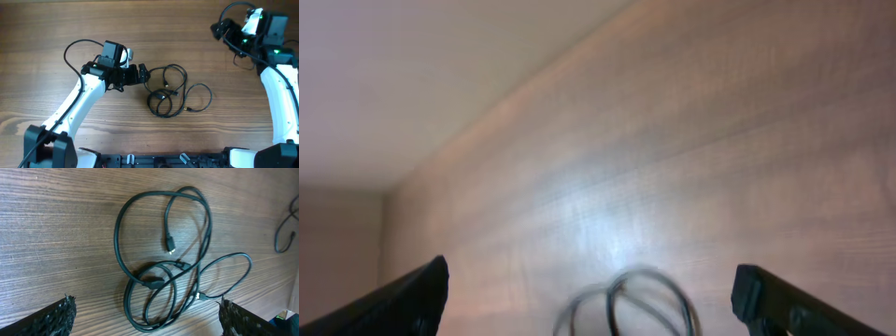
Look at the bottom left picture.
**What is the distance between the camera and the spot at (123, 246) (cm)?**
roughly 20.9 centimeters

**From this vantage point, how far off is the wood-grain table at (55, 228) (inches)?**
roughly 6.4 inches

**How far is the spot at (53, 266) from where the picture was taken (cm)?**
roughly 16.9 centimeters

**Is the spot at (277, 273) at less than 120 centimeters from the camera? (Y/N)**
Y

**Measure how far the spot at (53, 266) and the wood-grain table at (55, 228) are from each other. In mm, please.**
roughly 42 millimeters

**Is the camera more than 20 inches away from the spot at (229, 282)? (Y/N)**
N

